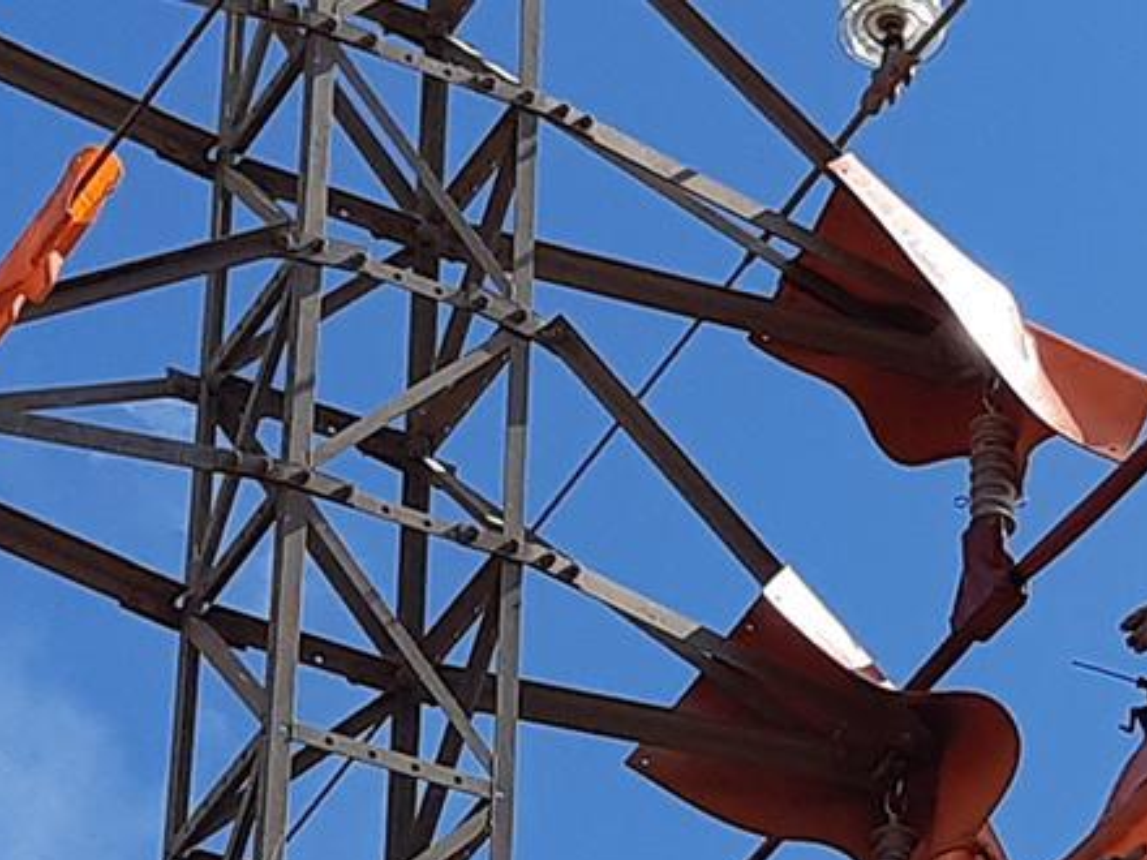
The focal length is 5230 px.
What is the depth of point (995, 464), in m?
14.195
